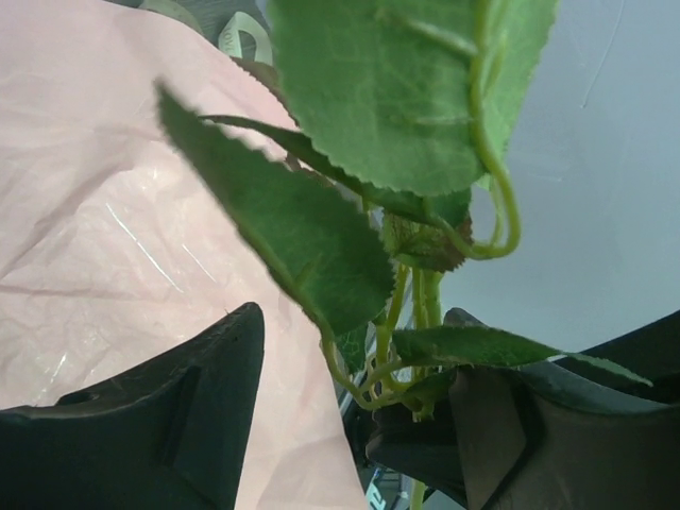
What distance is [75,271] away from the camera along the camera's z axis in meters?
0.329

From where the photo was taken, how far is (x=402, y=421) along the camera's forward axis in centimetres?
14.1

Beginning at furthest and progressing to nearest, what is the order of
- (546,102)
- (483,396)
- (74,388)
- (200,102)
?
1. (546,102)
2. (200,102)
3. (74,388)
4. (483,396)

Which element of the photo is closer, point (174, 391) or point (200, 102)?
point (174, 391)

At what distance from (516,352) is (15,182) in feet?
1.132

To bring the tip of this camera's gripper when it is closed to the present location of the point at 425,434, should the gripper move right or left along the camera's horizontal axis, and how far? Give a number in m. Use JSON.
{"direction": "right", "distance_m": 0.022}

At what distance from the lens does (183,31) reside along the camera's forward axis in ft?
1.456

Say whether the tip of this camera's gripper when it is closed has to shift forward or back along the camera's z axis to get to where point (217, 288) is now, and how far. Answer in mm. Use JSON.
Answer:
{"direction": "forward", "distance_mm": 272}

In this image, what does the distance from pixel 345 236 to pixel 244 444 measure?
0.249ft

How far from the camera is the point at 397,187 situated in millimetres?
62

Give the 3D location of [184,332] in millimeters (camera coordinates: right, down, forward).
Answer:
(-129, 64, 385)

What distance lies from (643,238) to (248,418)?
625mm

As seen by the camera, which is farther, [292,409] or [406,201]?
[292,409]

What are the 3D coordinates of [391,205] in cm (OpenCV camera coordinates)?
(0.9, -0.8, 7.5)

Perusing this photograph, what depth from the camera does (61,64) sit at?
0.362 meters

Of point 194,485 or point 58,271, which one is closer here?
point 194,485

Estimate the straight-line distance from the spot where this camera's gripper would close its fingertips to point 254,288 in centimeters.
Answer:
31.8

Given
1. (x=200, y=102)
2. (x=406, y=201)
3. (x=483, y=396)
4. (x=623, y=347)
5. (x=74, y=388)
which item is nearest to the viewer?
(x=406, y=201)

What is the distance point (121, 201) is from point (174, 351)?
0.304 m

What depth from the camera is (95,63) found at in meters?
0.385

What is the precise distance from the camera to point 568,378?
0.275 ft

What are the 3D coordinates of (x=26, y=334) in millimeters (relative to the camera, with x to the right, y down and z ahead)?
(-198, 50, 296)

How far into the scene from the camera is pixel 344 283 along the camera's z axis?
8.3cm

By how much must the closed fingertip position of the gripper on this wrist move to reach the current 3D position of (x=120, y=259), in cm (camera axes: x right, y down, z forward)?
(-17.1, -1.5, 20.6)

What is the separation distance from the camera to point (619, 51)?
0.491 meters

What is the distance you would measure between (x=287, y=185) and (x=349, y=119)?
18mm

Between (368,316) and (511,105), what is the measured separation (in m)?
0.046
